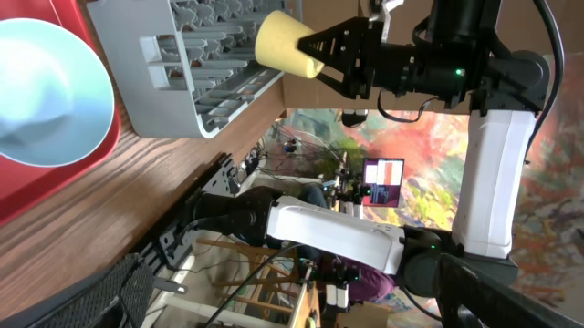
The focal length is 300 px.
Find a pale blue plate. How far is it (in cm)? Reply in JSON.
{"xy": [56, 83], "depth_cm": 28.5}
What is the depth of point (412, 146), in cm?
243.6
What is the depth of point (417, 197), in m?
2.598
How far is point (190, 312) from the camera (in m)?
1.832
